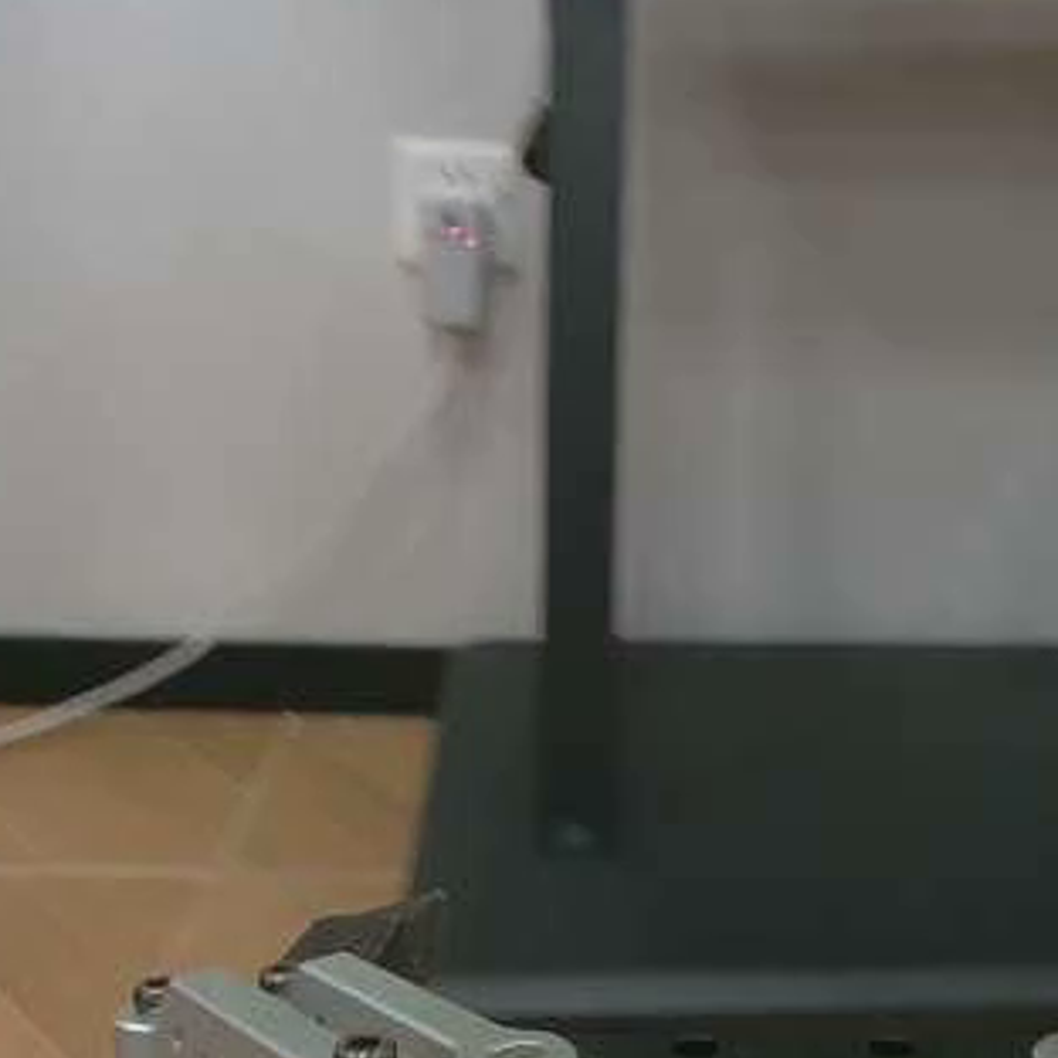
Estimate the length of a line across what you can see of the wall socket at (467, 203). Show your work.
Actual size ≈ 8.3 cm
Edges: (395, 203), (517, 203)
Size in pixels = 517 - 395 = 122 px
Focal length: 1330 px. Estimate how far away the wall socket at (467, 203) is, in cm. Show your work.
Depth = focal length · actual size / size in pixels = 1330 · 8.3 / 122 = 90.5 cm
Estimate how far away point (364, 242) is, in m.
0.916
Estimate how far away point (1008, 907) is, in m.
0.682
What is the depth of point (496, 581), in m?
1.010
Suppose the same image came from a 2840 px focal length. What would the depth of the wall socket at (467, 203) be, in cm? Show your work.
Depth = focal length · actual size / size in pixels = 2840 · 8.3 / 122 = 193.2 cm
